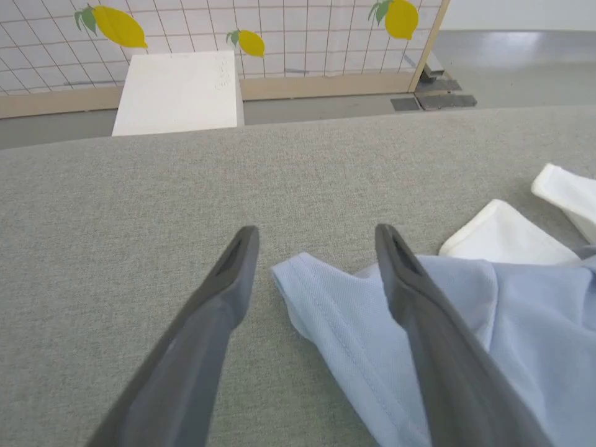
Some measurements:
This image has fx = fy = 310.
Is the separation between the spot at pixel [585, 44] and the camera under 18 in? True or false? False
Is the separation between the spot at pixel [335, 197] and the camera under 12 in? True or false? True
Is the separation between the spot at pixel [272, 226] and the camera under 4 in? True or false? False
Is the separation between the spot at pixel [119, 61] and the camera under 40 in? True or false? True
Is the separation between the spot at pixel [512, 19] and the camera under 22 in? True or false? False
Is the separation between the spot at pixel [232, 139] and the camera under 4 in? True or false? False
